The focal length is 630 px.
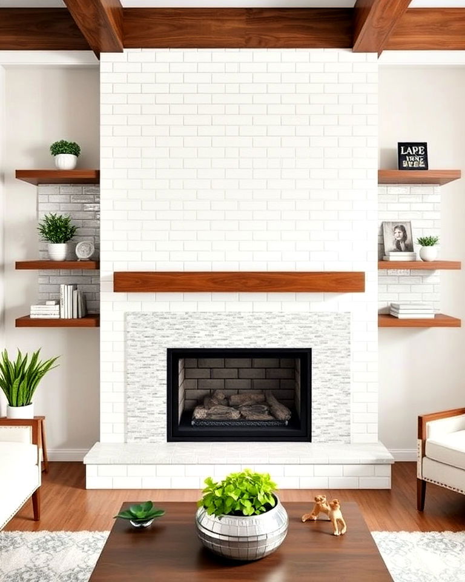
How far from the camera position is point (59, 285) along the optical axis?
4555 mm

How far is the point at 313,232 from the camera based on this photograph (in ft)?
13.8

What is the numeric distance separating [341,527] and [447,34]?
3.38 meters

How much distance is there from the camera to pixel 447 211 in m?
4.58

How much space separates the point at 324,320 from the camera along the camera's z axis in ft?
13.9

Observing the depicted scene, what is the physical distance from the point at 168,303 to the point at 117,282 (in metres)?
0.37

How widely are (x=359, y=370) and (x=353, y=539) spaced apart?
1.92m

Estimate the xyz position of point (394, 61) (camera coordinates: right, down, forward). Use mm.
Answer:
(1113, -1575, 4320)

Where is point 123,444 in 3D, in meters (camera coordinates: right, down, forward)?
(-0.73, 1.03, 4.24)

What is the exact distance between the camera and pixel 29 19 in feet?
14.0

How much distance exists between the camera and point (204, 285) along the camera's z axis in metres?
4.10

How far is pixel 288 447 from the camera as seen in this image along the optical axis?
4156 millimetres

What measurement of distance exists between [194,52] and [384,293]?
214 cm

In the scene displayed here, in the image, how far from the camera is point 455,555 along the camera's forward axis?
10.0 feet

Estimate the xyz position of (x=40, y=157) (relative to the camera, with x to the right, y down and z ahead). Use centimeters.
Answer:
(-138, -95, 452)

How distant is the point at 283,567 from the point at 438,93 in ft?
11.8

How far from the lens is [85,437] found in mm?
4582

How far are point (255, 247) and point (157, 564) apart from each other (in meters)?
2.40
